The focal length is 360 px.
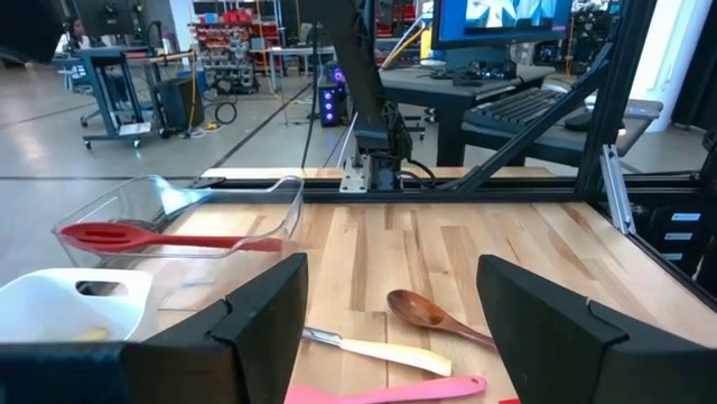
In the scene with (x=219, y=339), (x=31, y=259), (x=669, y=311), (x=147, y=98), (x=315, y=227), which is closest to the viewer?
(x=219, y=339)

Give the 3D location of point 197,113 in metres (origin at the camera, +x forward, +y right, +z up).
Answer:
(4.315, -1.961, 1.091)

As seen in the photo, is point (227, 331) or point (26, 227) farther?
point (26, 227)

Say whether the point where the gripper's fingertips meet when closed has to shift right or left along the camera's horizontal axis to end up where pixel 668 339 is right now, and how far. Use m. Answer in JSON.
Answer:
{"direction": "right", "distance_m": 0.041}

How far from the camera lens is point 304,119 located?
4.57 metres

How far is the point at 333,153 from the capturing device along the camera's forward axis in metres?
3.44

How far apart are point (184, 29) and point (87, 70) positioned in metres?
1.67

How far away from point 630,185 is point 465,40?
0.52 m

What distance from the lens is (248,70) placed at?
17.291 feet

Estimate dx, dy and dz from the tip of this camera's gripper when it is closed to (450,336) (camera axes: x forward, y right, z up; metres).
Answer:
(0.267, 0.083, -0.117)

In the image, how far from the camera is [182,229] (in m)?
0.59

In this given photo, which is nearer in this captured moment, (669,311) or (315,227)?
(669,311)

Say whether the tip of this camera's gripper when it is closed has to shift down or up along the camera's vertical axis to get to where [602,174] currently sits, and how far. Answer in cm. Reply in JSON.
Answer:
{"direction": "up", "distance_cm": 7.2}

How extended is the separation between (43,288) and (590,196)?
78.3 cm

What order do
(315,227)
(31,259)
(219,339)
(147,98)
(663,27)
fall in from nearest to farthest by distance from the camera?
(219,339) → (315,227) → (31,259) → (663,27) → (147,98)

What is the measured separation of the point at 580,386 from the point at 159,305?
0.47m

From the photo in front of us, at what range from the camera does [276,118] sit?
4.65 m

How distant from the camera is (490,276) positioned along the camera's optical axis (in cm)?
9.8

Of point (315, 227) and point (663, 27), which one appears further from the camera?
point (663, 27)

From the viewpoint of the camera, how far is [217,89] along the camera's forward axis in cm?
522.8

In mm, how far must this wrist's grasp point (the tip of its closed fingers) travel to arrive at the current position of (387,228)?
472

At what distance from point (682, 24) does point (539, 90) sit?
3.54 meters

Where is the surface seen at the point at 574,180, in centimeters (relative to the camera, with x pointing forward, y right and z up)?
(68.4, 40.3, 4.8)

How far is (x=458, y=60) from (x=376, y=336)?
36.20 inches

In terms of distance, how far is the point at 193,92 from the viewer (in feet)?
13.85

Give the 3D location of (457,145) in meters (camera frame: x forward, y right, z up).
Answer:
(0.944, 0.250, 0.156)

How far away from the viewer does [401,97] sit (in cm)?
99.5
